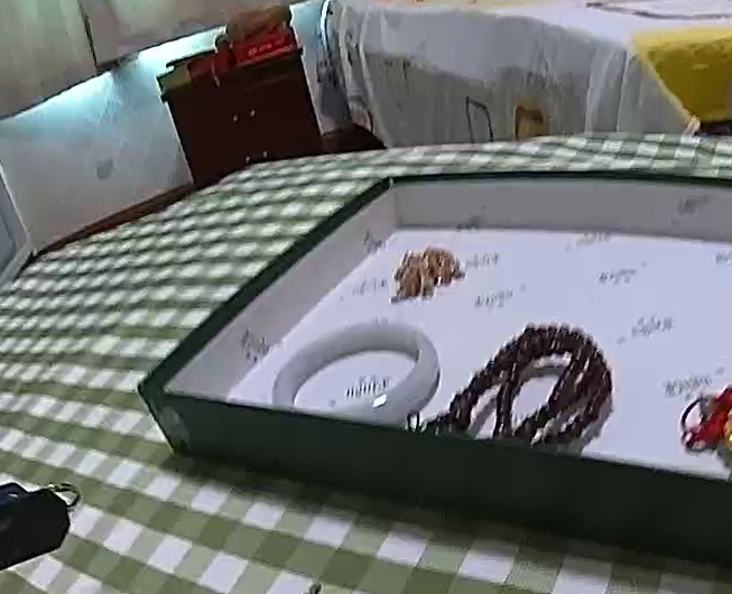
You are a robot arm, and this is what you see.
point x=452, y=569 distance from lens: 0.187 m
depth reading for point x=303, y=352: 0.300 m
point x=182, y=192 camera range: 2.599 m
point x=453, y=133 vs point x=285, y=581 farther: point x=453, y=133
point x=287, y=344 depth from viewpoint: 0.331 m
